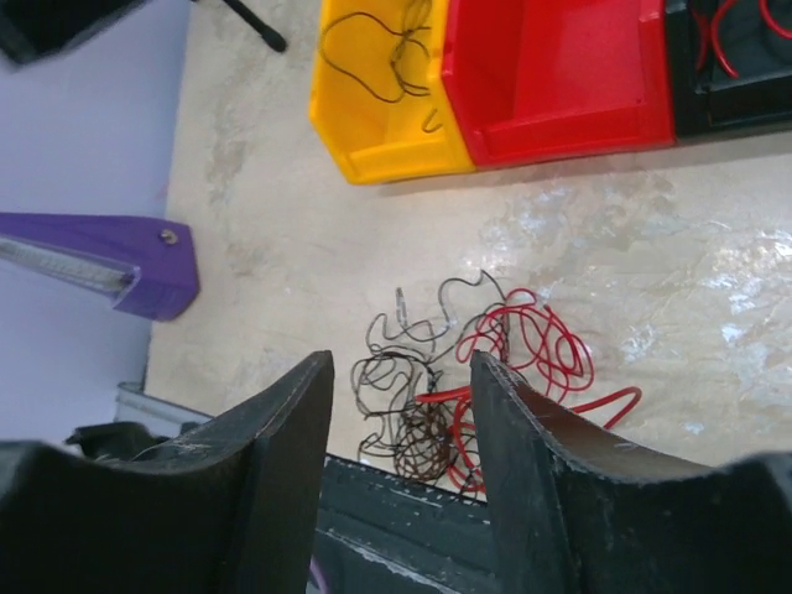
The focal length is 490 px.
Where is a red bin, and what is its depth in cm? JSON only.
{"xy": [551, 79], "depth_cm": 32.7}
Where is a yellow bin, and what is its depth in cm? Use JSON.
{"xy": [380, 114], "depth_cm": 41.1}
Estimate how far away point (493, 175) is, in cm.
35.1
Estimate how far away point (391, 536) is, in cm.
36.8
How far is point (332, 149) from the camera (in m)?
0.379
